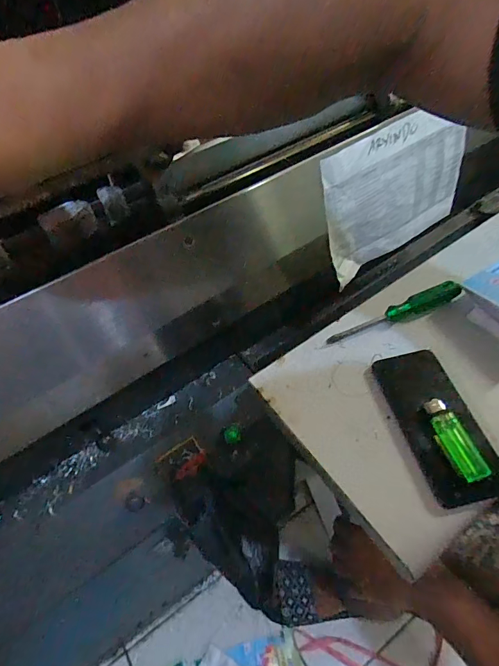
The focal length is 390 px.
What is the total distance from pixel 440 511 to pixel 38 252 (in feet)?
1.49

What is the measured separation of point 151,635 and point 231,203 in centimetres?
92.2

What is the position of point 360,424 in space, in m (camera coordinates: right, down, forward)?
(0.118, 0.097, 0.414)

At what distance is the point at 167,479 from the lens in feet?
1.80

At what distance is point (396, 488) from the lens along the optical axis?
1.232ft

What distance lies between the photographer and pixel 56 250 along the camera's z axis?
39.2 cm

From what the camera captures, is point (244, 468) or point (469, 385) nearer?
point (469, 385)

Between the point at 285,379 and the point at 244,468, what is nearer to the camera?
the point at 285,379

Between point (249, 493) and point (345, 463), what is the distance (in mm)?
236

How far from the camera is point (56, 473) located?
1.787 feet

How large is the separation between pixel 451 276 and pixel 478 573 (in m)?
0.35

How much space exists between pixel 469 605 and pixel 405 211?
1.710 ft

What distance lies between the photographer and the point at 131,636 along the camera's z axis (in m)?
0.85

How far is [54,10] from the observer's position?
308mm

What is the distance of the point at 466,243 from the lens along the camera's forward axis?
0.57 m

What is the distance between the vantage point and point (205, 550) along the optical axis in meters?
0.54

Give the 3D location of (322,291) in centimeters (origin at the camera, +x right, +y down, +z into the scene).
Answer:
(12.8, -7.3, 68.6)

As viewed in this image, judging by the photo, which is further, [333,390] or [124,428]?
[124,428]

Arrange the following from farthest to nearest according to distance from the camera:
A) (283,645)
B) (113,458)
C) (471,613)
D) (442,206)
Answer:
1. (283,645)
2. (442,206)
3. (113,458)
4. (471,613)

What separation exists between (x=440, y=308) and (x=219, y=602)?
2.644 ft

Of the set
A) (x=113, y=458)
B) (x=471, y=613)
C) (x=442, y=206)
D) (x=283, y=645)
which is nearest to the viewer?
(x=471, y=613)

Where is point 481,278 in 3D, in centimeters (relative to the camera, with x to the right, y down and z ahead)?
(28.2, -6.6, 47.5)

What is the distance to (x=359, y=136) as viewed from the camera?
0.51 m
